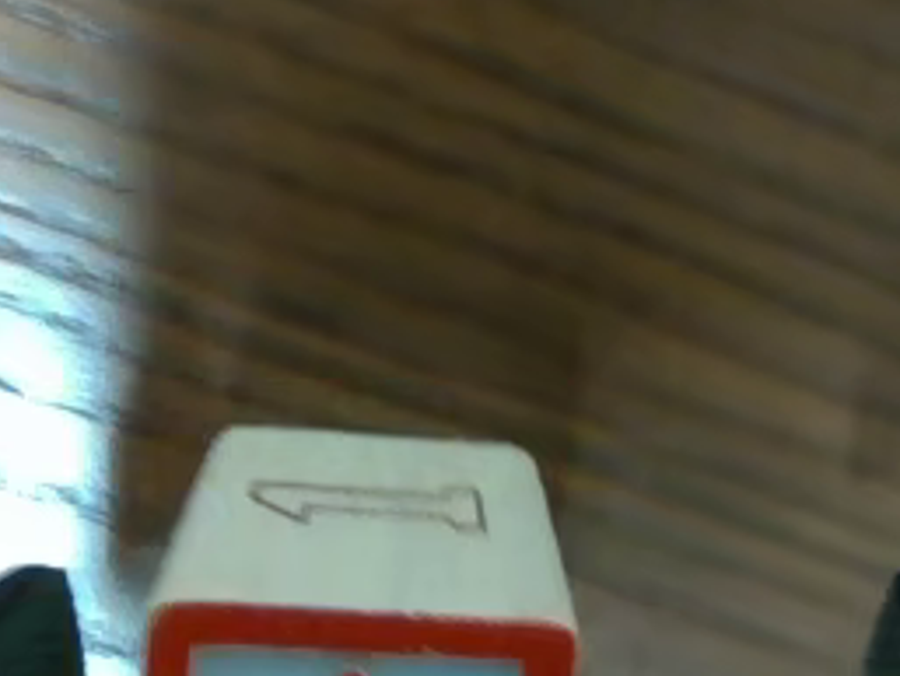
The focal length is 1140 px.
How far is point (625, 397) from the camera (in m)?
0.108
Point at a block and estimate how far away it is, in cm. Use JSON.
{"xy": [358, 639], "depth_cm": 7.7}
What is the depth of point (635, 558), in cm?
11.2
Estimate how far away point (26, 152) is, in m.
0.100
